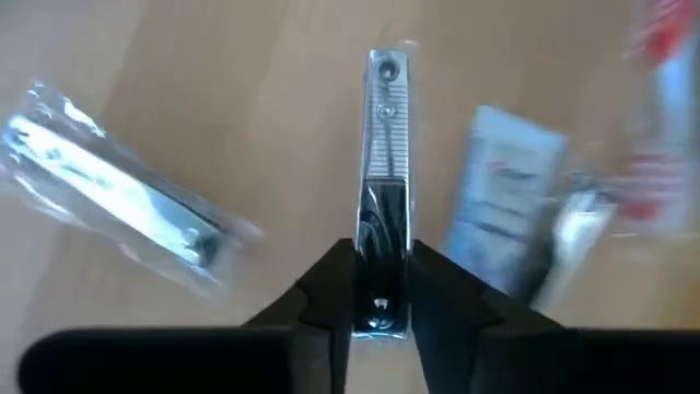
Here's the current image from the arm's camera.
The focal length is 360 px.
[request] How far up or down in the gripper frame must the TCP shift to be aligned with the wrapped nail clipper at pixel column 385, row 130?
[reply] 3.7cm up.
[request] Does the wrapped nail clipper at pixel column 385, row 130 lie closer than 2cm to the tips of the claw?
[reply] No.
